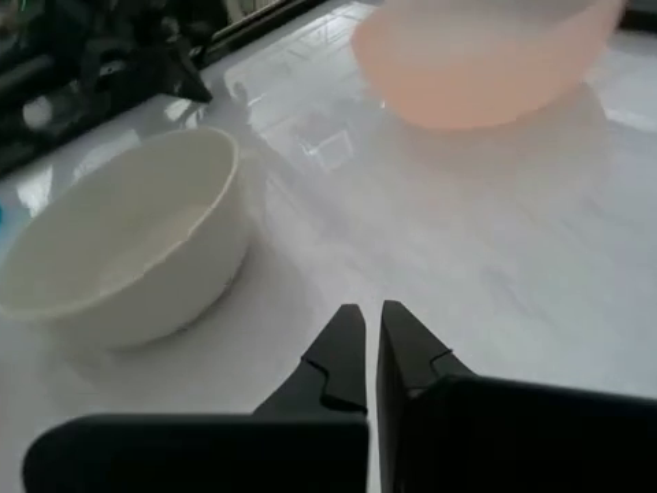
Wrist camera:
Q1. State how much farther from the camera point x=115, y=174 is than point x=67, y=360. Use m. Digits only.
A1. 0.08

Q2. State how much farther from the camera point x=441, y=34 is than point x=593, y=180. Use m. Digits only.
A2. 0.16

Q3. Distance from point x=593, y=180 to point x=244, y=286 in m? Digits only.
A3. 0.20

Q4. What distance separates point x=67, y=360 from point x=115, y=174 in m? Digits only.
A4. 0.16

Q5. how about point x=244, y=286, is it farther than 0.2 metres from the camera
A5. Yes.

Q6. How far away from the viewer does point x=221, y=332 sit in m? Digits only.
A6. 0.25

